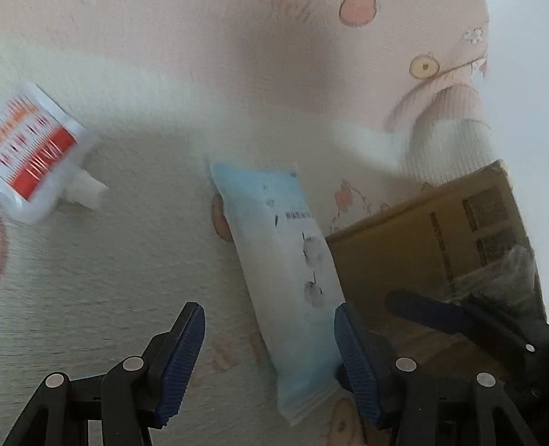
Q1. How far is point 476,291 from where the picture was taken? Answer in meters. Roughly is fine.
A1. Measured from the camera, point 476,291 is 0.18 meters away.

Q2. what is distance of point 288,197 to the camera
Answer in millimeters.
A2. Point 288,197 sits 219 millimeters from the camera.

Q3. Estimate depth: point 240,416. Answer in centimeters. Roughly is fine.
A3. From the viewpoint of this photo, point 240,416 is 16 centimeters away.

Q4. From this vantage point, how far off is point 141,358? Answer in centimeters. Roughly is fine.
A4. Measured from the camera, point 141,358 is 8 centimeters away.

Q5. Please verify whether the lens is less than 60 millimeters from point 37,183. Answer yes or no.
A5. No

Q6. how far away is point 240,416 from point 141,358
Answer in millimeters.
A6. The actual distance between point 141,358 and point 240,416 is close to 122 millimeters.

